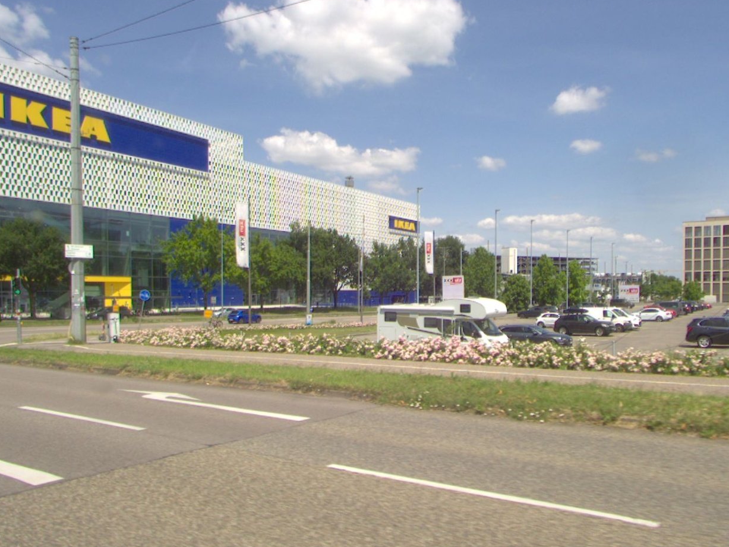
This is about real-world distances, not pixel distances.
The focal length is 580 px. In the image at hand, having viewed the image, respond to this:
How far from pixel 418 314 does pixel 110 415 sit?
22.3 meters

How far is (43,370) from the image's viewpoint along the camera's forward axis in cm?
1464

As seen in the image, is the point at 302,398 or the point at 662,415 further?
the point at 302,398

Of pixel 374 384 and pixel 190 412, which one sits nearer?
pixel 190 412

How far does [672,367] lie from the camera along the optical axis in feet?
38.4

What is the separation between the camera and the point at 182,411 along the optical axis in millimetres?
8589

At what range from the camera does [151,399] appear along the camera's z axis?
32.0 ft

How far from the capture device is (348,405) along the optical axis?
29.9 feet

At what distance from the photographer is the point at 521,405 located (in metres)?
8.08

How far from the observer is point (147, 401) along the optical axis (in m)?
9.48

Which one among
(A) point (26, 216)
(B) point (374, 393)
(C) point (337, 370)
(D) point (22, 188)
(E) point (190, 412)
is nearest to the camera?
(E) point (190, 412)

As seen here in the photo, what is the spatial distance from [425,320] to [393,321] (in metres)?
2.00

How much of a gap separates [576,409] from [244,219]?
43.6m

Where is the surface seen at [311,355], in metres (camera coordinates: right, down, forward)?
(-1.50, 2.25, 16.58)

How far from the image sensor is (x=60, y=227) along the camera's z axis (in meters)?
71.0

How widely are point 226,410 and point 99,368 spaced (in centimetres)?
714

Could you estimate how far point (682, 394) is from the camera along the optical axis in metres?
8.34

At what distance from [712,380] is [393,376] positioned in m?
6.00

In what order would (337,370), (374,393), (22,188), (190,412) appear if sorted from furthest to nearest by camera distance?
(22,188) > (337,370) > (374,393) > (190,412)

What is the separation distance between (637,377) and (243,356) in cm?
1009

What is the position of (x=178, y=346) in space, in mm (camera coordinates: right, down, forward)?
(-6509, 2474, 20799)

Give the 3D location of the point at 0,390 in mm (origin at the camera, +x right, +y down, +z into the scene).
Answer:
(-6551, 2047, 10805)

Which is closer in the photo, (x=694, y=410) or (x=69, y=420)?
(x=694, y=410)
